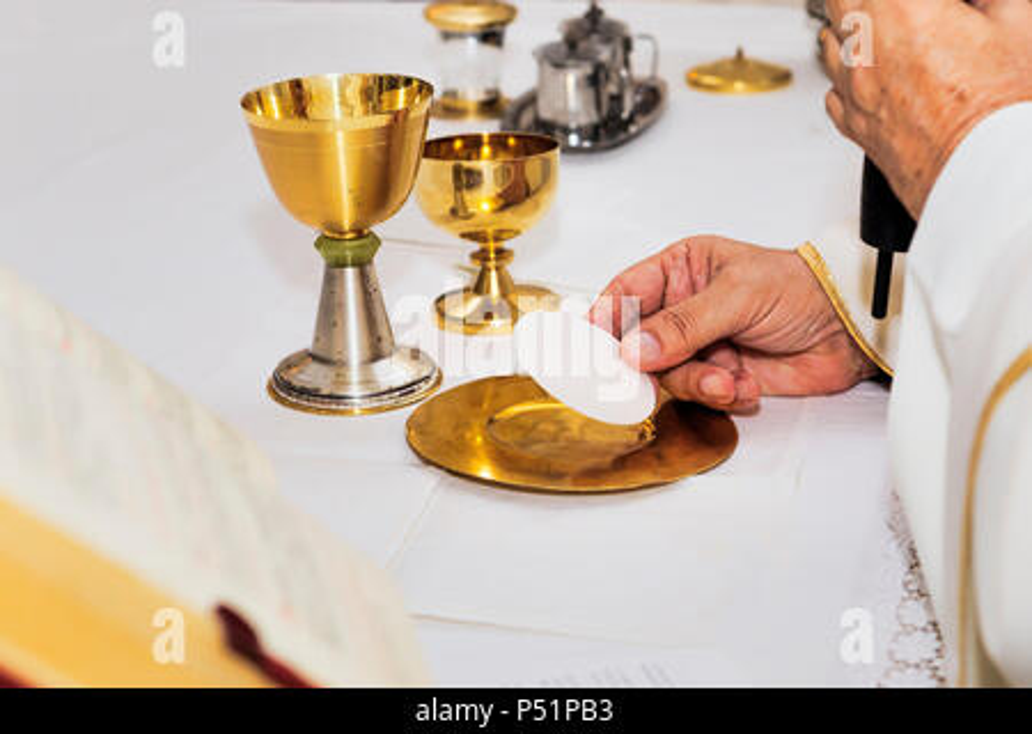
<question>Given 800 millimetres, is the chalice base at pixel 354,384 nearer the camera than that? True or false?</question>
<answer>False.</answer>
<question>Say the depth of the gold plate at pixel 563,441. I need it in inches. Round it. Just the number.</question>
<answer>40</answer>
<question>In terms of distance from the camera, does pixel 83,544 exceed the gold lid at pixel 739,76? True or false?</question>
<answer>False.</answer>
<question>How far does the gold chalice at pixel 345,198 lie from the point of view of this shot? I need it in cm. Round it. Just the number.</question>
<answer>104</answer>
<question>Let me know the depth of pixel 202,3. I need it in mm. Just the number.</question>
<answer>1552</answer>
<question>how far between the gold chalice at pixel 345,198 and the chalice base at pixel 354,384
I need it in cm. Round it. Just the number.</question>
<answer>11</answer>
